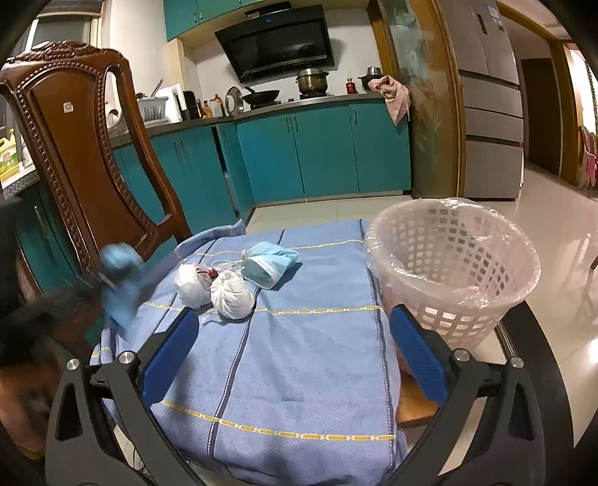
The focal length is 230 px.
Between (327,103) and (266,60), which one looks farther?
(266,60)

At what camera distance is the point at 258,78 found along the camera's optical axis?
1708 millimetres

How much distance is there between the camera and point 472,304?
173 mm

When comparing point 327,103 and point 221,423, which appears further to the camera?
point 327,103

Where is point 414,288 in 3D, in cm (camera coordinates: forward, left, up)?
(21.5, -12.3, -4.8)

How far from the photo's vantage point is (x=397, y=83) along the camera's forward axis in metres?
1.22

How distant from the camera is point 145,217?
394mm

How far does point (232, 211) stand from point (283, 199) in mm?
482

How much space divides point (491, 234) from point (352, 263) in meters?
0.28

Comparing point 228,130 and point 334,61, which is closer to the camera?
point 228,130

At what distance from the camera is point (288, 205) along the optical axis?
6.077 feet

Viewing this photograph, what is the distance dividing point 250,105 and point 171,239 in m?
1.64

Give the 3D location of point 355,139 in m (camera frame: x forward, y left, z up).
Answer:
(1.496, -0.427, 0.734)

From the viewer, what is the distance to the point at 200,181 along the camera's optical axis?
3.802 feet

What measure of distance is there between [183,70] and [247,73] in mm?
606

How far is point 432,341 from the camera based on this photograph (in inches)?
2.92

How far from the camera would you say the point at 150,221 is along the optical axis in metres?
0.41

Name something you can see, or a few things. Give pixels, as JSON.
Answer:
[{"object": "carved wooden chair", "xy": [75, 150]}]
